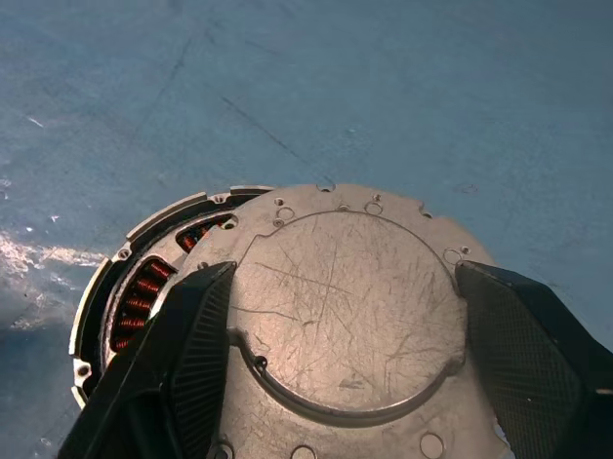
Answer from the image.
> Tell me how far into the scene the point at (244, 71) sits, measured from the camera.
Approximately 22cm
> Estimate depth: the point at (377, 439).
Approximately 8cm
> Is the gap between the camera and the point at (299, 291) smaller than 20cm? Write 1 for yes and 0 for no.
1
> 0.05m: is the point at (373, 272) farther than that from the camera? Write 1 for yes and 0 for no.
1
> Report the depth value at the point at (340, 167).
Approximately 20cm
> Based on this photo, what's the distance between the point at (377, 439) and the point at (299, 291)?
Approximately 4cm
